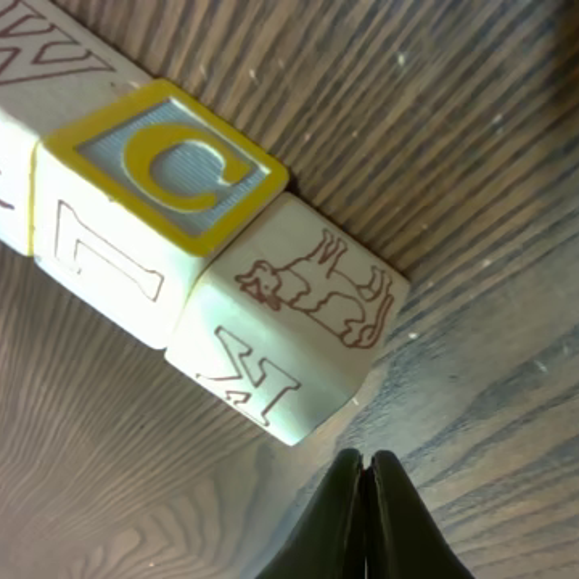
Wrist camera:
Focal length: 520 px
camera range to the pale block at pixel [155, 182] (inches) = 3.2
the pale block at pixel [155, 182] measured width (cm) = 3.0
